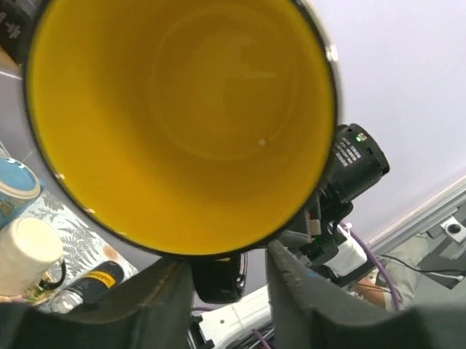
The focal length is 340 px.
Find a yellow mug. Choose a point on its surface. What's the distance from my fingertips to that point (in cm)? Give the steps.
Where the fingertips would meet: at (230, 244), depth ≈ 14.9 cm
Yellow mug: at (182, 111), depth ≈ 15.3 cm
Ahead = object depth - fingertip depth = 15.3 - 14.9 = 0.4 cm
Right of the fingertips ≈ -2.2 cm
Down from the fingertips ≈ -6.0 cm
Distance = √(ahead² + right² + down²) = √(0.4² + (-2.2)² + (-6.0)²) = 6.4 cm
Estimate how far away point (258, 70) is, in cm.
14.6
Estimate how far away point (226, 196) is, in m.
0.14
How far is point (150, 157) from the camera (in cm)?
14.1
